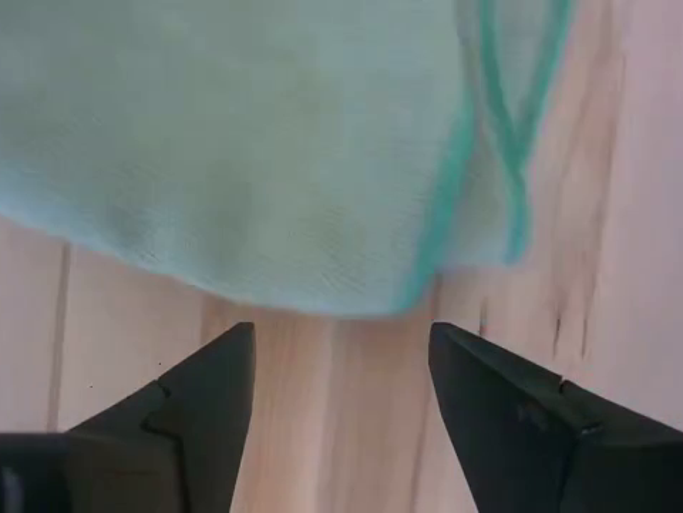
What's the range from the camera to point [615, 146], in meters? Just the number. 0.164
What's the straight distance from point [101, 168] over to point [246, 23], in meters? Just the number. 0.065
the camera and point [444, 130] more than 0.08 m apart? Write 1 for yes and 0 for no. 1
I want to know how far point [276, 480] is from the camera. Answer in meters. Just the number. 0.150
